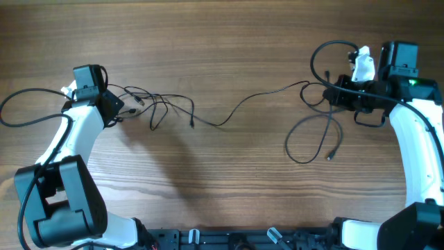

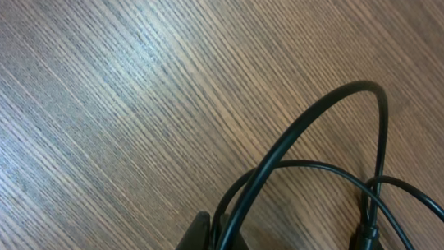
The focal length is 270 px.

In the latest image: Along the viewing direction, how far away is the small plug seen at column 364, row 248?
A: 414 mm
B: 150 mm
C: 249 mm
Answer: B: 150 mm
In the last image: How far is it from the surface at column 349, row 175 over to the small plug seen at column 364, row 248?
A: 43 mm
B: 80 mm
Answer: A: 43 mm
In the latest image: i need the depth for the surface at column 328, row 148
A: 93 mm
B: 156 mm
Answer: B: 156 mm
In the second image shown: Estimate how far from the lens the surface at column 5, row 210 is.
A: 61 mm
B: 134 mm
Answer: B: 134 mm
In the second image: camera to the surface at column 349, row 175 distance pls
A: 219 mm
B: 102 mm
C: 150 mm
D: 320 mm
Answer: C: 150 mm
